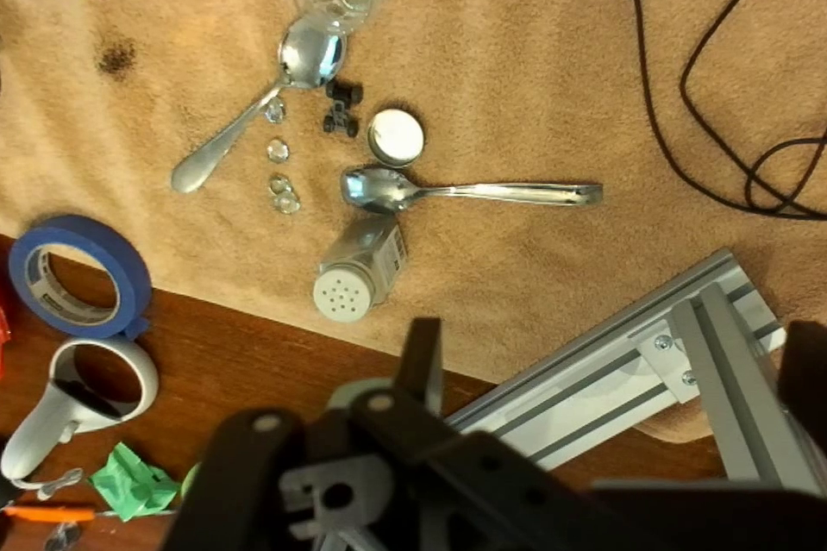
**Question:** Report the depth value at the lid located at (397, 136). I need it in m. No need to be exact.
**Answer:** 0.48 m

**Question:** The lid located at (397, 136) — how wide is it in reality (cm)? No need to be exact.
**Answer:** 4 cm

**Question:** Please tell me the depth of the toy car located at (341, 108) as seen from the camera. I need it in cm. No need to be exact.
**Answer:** 47 cm

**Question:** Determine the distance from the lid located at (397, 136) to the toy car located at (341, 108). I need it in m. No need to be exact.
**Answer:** 0.05 m

